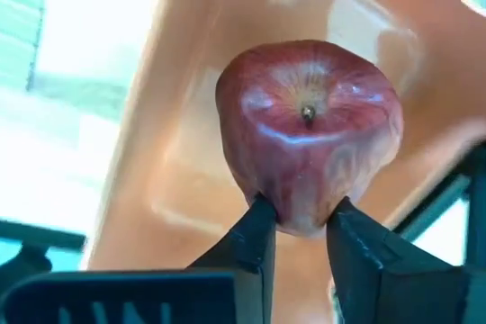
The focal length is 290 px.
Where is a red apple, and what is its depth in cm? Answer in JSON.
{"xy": [310, 106], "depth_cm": 9.5}
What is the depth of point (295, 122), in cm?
9.0
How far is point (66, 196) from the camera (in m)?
0.204
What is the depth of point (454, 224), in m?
0.262
